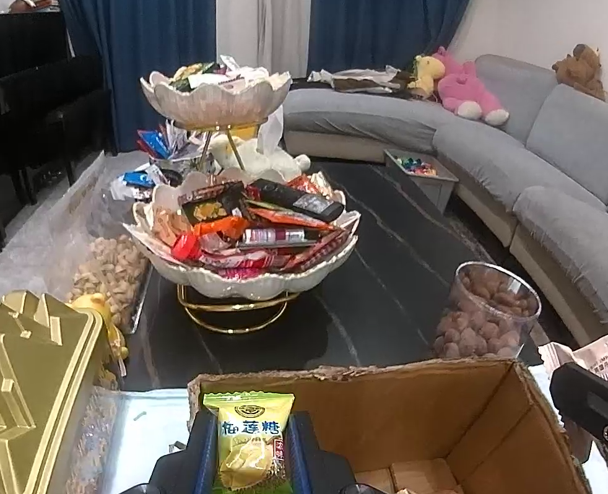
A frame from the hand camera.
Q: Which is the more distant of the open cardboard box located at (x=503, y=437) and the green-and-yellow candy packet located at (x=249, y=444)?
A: The open cardboard box
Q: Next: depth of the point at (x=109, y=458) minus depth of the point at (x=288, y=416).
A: Approx. 16.7cm
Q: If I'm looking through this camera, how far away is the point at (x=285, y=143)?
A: Approx. 183.9cm
